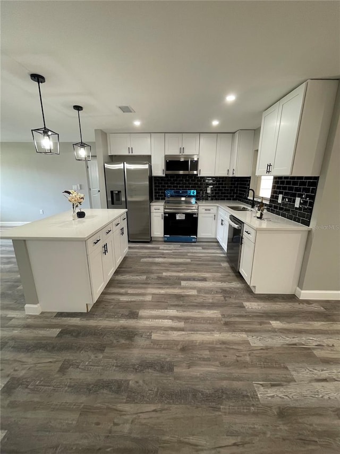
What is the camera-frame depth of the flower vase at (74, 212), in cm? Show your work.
Edge pixels: (73, 202), (74, 220)
Actual size across the view ~ 25.1 cm
Apparent size = sqrt((74 - 73)**2 + (220 - 202)**2) = 18 px
Focal length ~ 180 px
Distance from the camera = focal length * actual size / apparent size = 180 * 25.1 / 18 = 251.0 cm
